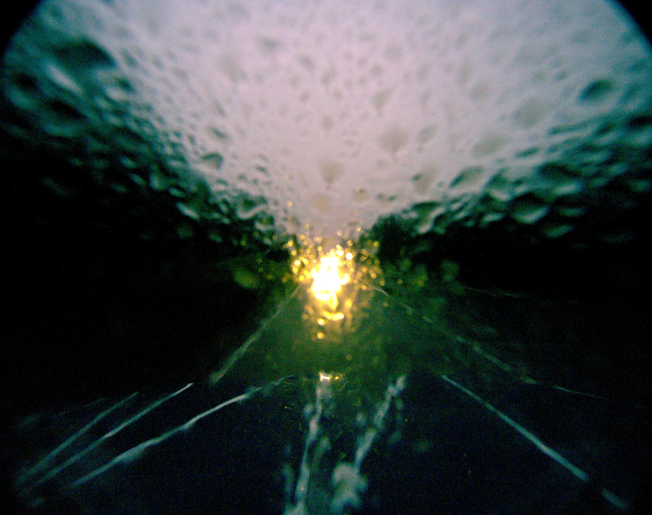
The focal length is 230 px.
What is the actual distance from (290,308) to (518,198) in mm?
21798

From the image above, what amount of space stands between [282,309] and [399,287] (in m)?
6.60

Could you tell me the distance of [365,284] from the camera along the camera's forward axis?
44.5 ft

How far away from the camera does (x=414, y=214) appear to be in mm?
41149

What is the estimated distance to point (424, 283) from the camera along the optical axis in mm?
13318

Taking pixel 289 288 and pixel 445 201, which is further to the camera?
pixel 445 201

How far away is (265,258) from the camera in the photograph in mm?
26411

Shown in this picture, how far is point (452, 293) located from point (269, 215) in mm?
34339

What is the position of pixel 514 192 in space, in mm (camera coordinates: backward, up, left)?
(-23050, 6765, -18859)

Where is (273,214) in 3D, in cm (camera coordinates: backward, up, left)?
(-3846, 765, 900)

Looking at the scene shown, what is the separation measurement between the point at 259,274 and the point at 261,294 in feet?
17.8

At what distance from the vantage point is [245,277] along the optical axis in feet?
42.8

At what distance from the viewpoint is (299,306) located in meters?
7.97

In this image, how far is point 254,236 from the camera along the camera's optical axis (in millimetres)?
44203

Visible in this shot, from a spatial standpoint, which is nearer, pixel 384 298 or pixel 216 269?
pixel 384 298

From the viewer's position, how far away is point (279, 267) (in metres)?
23.2

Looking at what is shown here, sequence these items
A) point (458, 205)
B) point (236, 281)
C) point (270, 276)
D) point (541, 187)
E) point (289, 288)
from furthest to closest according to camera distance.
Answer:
point (458, 205)
point (541, 187)
point (270, 276)
point (289, 288)
point (236, 281)

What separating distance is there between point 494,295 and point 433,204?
38.1 metres

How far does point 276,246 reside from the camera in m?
30.4

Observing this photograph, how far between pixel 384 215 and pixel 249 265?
142ft

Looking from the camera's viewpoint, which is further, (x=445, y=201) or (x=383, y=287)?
(x=445, y=201)

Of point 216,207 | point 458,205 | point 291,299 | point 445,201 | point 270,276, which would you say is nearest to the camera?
point 291,299

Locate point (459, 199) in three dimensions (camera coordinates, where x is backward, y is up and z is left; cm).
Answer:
(-3150, 835, -1819)
